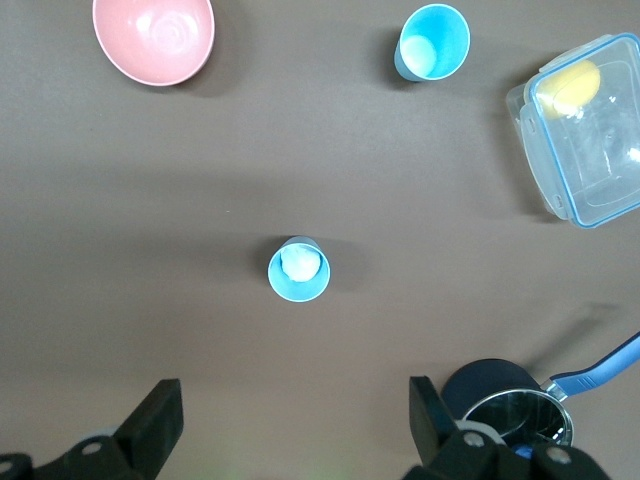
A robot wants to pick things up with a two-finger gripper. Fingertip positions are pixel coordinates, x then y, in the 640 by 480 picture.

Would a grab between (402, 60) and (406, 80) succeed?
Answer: No

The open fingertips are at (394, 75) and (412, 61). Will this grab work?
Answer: Yes

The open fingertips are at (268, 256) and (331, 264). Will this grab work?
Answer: Yes

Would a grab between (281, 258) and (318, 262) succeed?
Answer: No

